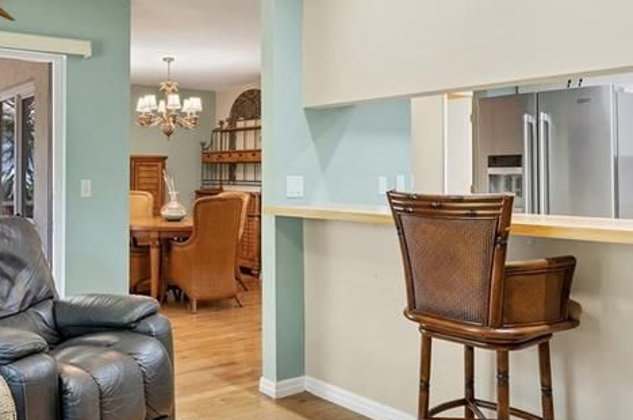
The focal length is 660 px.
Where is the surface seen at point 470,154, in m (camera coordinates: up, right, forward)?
(0.38, 0.99, 4.59)

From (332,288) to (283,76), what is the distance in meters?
1.20

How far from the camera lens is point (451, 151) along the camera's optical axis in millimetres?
4665

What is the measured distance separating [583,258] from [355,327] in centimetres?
129

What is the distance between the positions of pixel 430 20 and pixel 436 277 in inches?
51.4

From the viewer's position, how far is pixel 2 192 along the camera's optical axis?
4448 mm

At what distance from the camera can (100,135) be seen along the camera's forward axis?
4.14 metres

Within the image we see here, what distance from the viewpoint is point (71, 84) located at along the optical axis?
157 inches

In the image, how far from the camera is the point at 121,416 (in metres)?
2.53

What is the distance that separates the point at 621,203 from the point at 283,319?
2.03 m

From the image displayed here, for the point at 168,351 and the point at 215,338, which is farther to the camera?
the point at 215,338

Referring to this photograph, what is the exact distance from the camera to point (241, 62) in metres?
6.77

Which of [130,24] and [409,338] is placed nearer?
[409,338]

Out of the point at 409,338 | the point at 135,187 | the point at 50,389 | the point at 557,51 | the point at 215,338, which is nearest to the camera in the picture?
the point at 50,389

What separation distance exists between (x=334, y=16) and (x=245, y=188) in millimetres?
5073

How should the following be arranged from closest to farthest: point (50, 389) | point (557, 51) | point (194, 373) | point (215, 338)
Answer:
point (50, 389) < point (557, 51) < point (194, 373) < point (215, 338)

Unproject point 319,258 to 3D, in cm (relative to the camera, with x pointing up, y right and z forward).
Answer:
(-26, 0, 374)

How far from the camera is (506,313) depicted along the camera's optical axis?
2382 millimetres

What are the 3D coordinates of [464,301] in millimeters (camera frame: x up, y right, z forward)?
(-307, 488, 2397)

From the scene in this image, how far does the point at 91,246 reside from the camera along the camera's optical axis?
4118mm

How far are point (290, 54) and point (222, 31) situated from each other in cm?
178

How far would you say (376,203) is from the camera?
427cm

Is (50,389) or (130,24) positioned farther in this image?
(130,24)
